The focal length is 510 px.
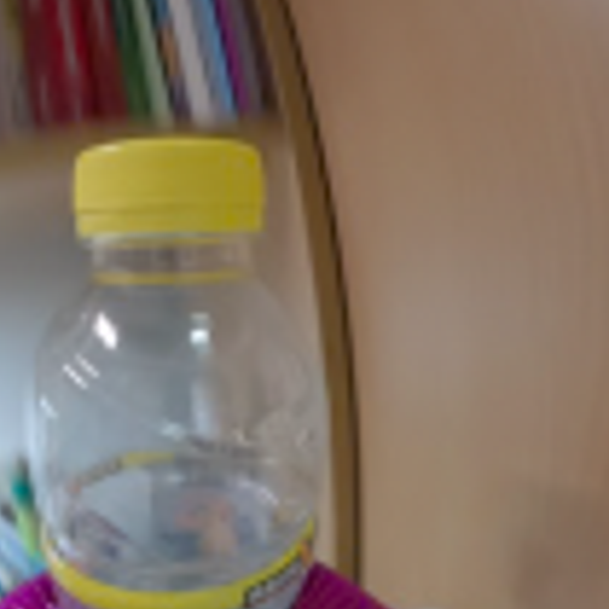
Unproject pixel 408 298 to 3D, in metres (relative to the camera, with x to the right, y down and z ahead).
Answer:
(0.056, -0.004, 0.264)

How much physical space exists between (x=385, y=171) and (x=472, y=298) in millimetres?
84

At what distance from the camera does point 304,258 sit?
12.12 inches

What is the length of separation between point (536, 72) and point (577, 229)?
0.204ft

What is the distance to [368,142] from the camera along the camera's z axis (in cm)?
27.1

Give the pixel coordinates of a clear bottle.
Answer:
(171, 461)

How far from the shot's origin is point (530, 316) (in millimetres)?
199

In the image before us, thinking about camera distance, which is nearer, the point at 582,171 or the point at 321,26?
the point at 582,171

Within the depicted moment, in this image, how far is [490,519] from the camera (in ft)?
0.732

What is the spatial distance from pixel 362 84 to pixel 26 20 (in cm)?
21.1

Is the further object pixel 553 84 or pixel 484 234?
pixel 484 234

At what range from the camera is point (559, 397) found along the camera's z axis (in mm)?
188

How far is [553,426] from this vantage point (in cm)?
19.1

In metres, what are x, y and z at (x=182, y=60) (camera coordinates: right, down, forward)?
(-0.069, -0.157, 0.291)

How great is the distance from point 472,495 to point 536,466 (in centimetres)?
4.7

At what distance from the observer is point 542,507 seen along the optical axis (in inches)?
7.68

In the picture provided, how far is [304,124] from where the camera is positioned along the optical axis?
0.303 m

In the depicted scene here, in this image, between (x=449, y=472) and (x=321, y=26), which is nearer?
(x=449, y=472)
